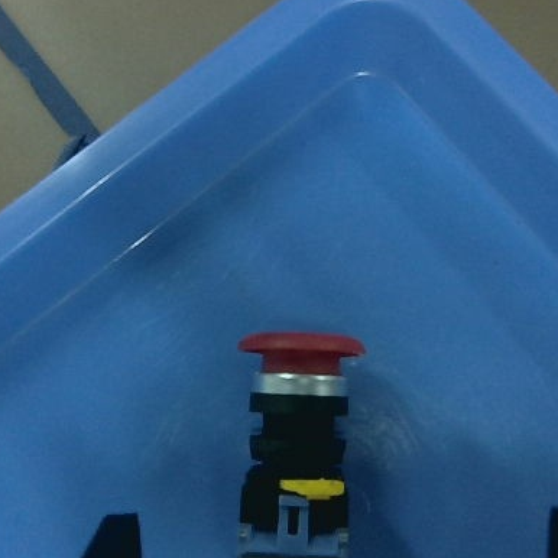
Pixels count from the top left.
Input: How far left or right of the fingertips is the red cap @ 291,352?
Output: About 1.2 cm to the left.
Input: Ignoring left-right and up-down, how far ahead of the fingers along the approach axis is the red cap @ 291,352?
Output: 3.3 cm from the fingertips.
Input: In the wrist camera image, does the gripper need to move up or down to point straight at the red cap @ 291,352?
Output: Direction: up.
